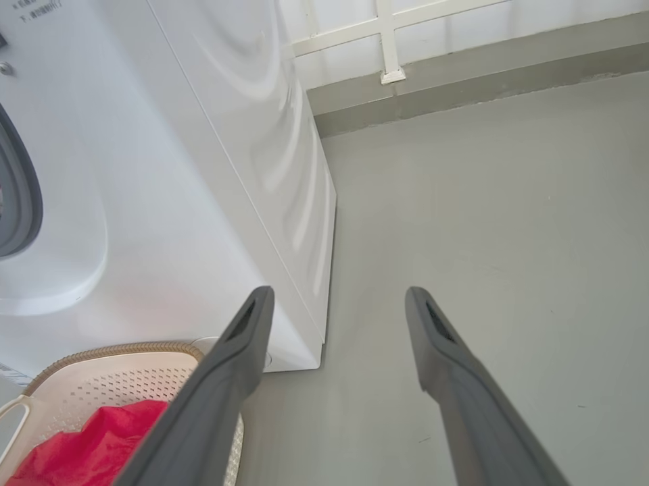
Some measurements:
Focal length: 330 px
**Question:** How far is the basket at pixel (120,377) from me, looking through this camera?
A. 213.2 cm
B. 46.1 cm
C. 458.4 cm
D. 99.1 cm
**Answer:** B

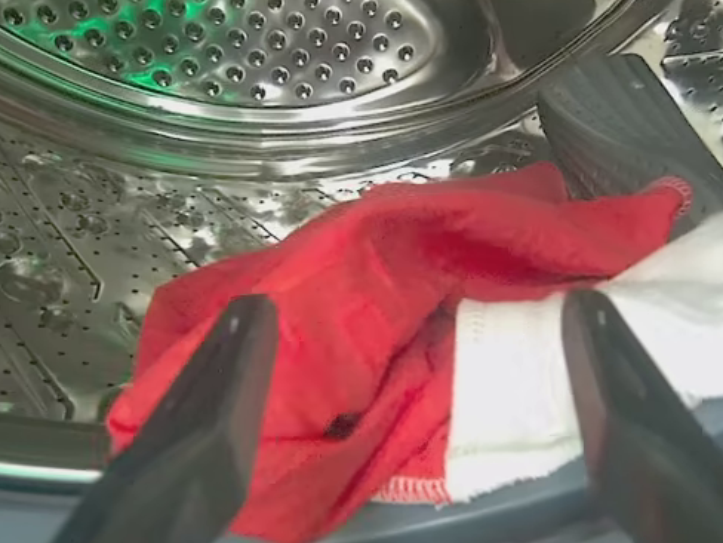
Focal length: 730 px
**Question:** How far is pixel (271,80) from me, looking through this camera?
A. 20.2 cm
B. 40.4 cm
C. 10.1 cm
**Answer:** B

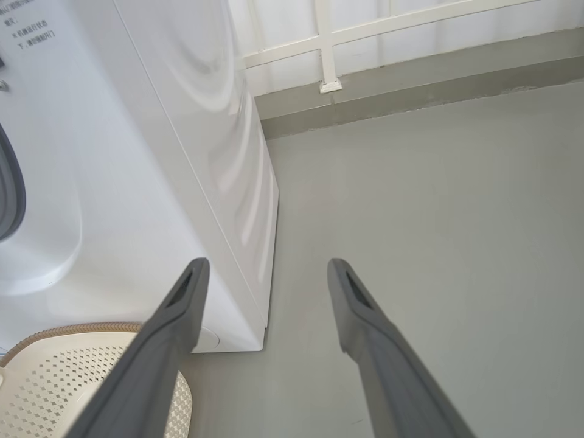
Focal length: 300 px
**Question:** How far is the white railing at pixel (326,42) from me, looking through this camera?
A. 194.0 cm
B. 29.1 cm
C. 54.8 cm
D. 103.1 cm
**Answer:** D

